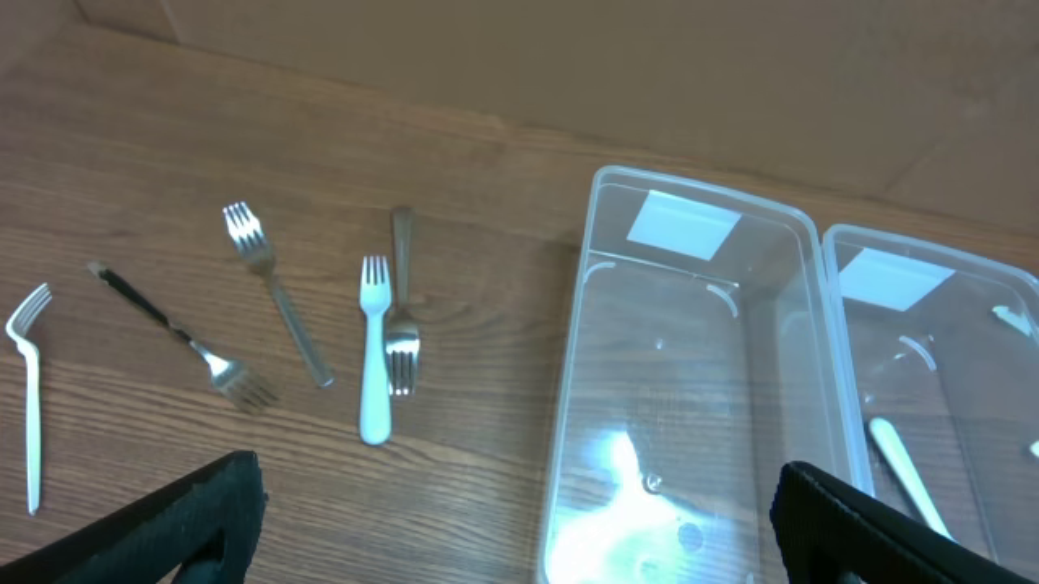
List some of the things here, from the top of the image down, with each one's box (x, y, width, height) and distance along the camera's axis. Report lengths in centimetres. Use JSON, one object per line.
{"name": "clear plastic bin", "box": [541, 167, 329, 417], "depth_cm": 45.6}
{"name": "metal fork", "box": [222, 203, 112, 185], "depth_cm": 44.8}
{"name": "metal fork", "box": [385, 208, 35, 188], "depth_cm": 41.6}
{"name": "clear plastic bin", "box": [823, 225, 216, 354], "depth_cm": 49.6}
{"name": "white plastic fork", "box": [359, 256, 34, 190], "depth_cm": 43.9}
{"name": "metal fork", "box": [88, 261, 190, 153], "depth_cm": 38.4}
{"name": "metal fork", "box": [6, 282, 46, 234], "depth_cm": 39.1}

